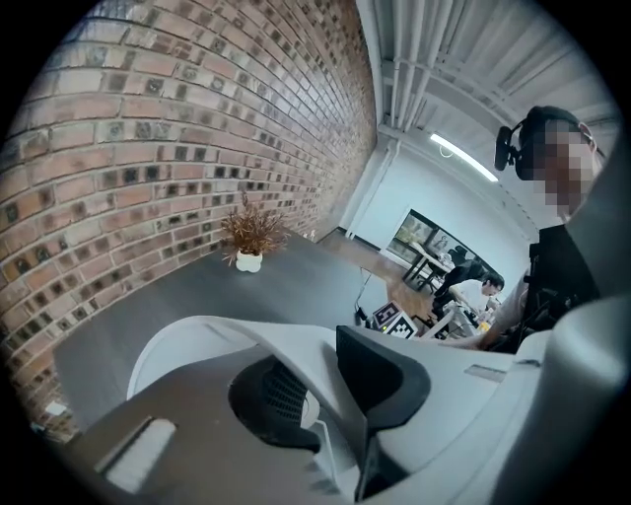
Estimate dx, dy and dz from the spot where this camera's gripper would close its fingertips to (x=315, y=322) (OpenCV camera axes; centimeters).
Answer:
(-2.2, 17.7, 37.3)

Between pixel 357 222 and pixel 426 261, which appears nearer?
pixel 426 261

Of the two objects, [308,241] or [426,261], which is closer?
[308,241]

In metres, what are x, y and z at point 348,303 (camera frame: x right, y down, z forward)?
(0.122, 0.210, 0.621)

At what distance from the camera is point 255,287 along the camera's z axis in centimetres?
50.2

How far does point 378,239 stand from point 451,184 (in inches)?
84.89

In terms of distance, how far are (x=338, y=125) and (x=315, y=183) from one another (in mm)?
578

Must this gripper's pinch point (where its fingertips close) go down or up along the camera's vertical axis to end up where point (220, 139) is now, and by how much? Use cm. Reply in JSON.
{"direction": "up", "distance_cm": 47.8}

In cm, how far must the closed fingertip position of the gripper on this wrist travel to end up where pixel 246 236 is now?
42.0

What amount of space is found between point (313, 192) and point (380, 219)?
2472mm

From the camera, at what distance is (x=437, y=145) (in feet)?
6.388

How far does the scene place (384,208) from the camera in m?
3.252

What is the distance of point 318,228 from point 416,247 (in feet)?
6.448

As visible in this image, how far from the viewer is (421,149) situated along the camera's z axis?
2.085 meters

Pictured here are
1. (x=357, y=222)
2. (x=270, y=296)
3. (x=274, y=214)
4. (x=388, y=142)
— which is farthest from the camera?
(x=357, y=222)

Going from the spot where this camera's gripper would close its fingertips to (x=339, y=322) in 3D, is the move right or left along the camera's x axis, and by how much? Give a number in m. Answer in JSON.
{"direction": "right", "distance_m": 0.063}

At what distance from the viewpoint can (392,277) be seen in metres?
2.814

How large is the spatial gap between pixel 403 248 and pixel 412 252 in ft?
0.872

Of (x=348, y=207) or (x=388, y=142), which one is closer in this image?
(x=388, y=142)

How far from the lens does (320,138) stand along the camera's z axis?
982 mm

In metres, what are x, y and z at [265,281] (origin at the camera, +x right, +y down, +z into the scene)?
(-0.207, 0.103, 0.544)

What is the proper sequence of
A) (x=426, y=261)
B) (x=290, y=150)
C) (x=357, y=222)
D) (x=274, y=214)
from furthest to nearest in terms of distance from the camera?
1. (x=357, y=222)
2. (x=426, y=261)
3. (x=274, y=214)
4. (x=290, y=150)

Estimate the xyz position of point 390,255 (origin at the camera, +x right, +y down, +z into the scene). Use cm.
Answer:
(181.1, 3.3, 362.0)

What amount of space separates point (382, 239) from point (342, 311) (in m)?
3.363

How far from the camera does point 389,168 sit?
9.383 ft

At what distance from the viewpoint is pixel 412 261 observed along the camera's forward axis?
11.739 ft

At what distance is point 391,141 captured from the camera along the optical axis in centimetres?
235.5
